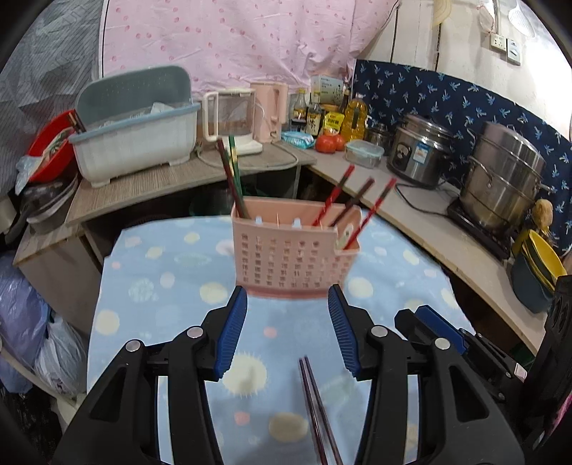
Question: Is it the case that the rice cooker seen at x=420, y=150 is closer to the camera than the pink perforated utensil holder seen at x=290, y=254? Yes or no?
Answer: No

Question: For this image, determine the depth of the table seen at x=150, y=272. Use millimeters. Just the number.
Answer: 354

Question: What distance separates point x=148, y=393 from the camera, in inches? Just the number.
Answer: 2.0

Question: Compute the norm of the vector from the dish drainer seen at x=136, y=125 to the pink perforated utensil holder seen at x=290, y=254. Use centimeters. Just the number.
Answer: 51.5

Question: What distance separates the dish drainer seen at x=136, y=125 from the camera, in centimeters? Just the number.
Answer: 42.4

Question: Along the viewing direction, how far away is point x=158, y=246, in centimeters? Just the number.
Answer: 41.0

